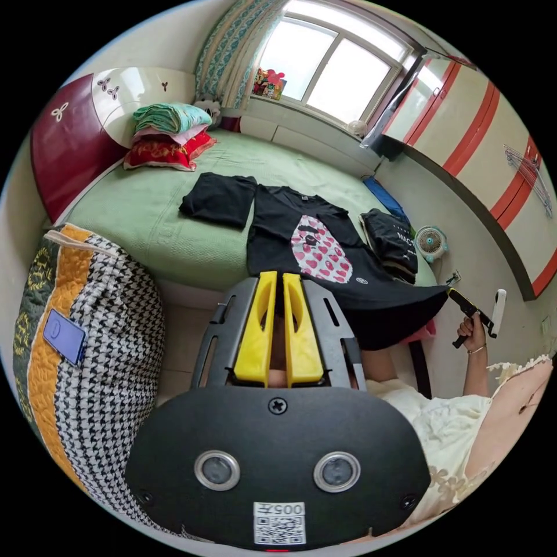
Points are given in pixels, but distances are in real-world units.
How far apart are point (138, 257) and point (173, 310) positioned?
0.41 meters

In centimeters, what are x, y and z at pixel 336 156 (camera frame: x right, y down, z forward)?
(62.0, -140.9, 142.3)

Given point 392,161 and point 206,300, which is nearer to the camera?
point 206,300

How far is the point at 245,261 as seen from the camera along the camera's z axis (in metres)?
0.46

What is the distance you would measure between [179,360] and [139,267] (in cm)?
45.5

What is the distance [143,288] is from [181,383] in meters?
0.45

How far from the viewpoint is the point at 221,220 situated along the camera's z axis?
46.7cm

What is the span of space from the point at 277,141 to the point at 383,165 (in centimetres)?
130.0

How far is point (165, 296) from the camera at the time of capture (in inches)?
23.61

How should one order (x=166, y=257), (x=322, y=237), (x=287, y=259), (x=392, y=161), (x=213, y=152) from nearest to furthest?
1. (x=166, y=257)
2. (x=287, y=259)
3. (x=322, y=237)
4. (x=213, y=152)
5. (x=392, y=161)

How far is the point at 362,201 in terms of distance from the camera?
107.7cm

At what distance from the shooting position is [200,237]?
16.71 inches

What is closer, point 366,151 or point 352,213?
point 352,213

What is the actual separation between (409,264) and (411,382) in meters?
1.18

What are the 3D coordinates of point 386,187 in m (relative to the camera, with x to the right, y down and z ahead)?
(1.205, -1.094, 1.433)

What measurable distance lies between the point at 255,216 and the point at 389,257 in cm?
54.4

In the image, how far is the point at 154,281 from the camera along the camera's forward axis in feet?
1.51

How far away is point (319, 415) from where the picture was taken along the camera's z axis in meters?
0.04

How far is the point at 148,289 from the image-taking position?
426 mm

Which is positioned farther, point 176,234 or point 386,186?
point 386,186

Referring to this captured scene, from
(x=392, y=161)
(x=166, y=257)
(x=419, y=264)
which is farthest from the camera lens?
(x=392, y=161)

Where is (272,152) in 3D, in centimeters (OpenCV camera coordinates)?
(-6.0, -103.1, 103.9)

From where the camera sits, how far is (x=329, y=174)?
1.17 metres
